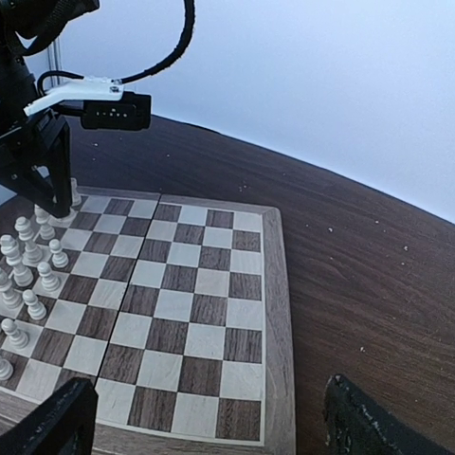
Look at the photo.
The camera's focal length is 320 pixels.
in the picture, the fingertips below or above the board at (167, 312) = Below.
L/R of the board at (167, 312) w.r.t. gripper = Left.
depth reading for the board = 0.26 m.
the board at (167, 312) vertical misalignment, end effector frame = Down by 0.08 m.
